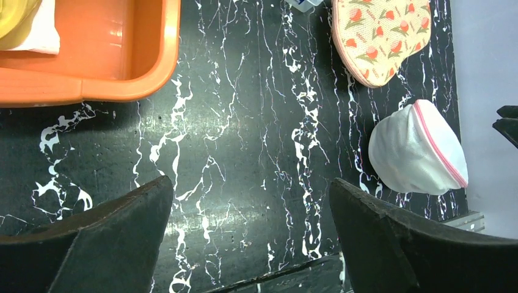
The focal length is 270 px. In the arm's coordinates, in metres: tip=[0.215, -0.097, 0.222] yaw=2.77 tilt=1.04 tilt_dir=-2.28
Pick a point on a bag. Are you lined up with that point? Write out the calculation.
Bag: pixel (416, 154)
Where the gripper would land if lowered straight down: (170, 174)
Error right in the picture ≈ 0.350 m
Error up in the picture ≈ 0.029 m
Picture right, in the arm's axes = (cos(yaw), sin(yaw)) = (cos(2.77), sin(2.77)) = (-0.932, 0.363)
Picture up, in the arm's axes = (-sin(yaw), cos(yaw)) = (-0.363, -0.932)
Move = error right × picture right + error up × picture up = 0.350 × (-0.932, 0.363) + 0.029 × (-0.363, -0.932) = (-0.337, 0.100) m
Target = tip + move = (0.215, -0.097) + (-0.337, 0.100) = (-0.122, 0.003) m
Distance to move = √((-0.337)² + 0.100²) = 0.352 m
Lined up (within 0.02 m)? 0.352 ≥ 0.02, so no
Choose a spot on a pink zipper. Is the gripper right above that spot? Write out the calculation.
Pink zipper: pixel (452, 170)
Where the gripper would land if lowered straight down: (170, 174)
Error right in the picture ≈ 0.380 m
Error up in the picture ≈ 0.003 m
Picture right, in the arm's axes = (cos(yaw), sin(yaw)) = (cos(2.77), sin(2.77)) = (-0.932, 0.363)
Picture up, in the arm's axes = (-sin(yaw), cos(yaw)) = (-0.363, -0.932)
Move = error right × picture right + error up × picture up = 0.380 × (-0.932, 0.363) + 0.003 × (-0.363, -0.932) = (-0.355, 0.135) m
Target = tip + move = (0.215, -0.097) + (-0.355, 0.135) = (-0.140, 0.038) m
Distance to move = √((-0.355)² + 0.135²) = 0.380 m
Lined up (within 0.02 m)? 0.380 ≥ 0.02, so no
